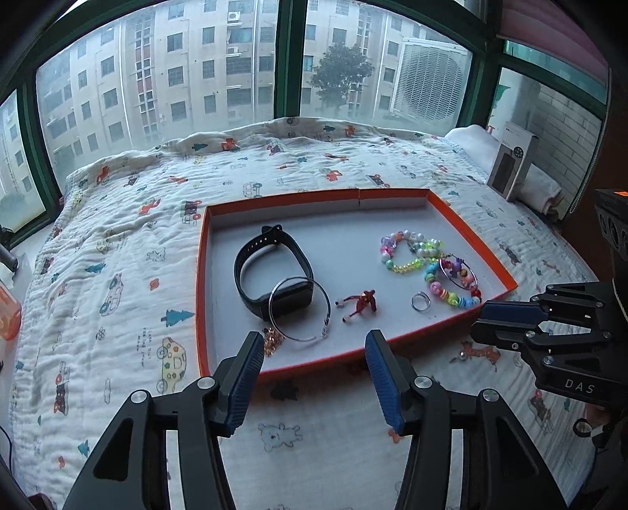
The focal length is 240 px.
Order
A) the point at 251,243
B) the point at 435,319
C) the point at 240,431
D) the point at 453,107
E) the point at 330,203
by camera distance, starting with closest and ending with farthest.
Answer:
the point at 240,431
the point at 435,319
the point at 251,243
the point at 330,203
the point at 453,107

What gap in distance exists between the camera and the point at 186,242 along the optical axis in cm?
24.5

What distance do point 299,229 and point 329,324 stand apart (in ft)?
0.398

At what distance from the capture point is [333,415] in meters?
0.142

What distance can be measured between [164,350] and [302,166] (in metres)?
0.344

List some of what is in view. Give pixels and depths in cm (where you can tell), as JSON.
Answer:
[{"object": "thin silver bangle", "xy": [300, 310]}, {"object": "black smart band", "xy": [271, 271]}, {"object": "white quilt", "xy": [118, 243], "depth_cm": 23.6}, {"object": "orange tray", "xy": [468, 233], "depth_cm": 25.7}, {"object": "silver ring", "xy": [420, 301]}, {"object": "small red knotted charm", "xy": [359, 306], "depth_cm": 19.5}]

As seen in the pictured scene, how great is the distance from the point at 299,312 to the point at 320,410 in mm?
82

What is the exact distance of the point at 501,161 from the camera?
38.0 cm

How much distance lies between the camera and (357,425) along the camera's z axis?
13.8 centimetres

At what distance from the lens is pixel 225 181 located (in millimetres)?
333

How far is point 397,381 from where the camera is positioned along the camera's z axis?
0.078 metres

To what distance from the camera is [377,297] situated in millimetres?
211

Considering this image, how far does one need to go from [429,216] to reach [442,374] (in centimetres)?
22.9

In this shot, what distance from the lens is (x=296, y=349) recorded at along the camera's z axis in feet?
0.571

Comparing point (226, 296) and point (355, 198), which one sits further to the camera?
point (355, 198)

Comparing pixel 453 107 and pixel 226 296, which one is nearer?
pixel 226 296

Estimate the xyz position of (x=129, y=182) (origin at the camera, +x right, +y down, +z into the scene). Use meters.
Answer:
(-0.344, -0.169, 0.327)

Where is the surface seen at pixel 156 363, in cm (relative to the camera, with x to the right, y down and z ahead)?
(-12.6, 7.2, 15.2)
